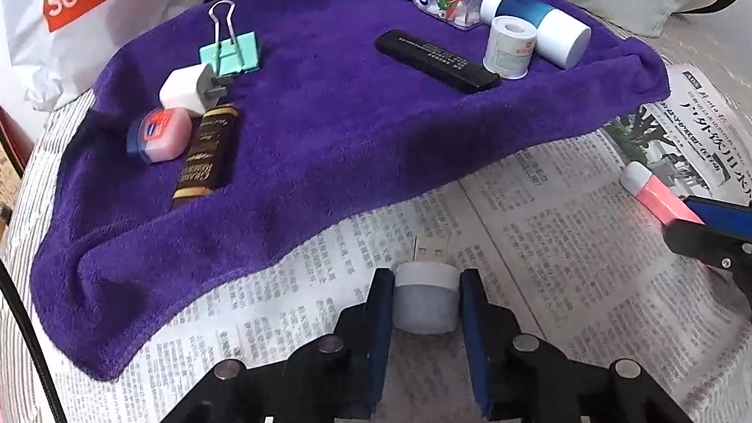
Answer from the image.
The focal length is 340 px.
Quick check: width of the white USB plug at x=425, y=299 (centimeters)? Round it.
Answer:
approx. 2 cm
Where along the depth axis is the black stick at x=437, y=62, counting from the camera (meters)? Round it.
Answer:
approx. 0.19 m
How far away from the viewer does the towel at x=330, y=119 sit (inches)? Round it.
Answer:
approx. 7 in
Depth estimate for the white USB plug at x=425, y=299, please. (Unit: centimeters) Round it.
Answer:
approx. 11 cm
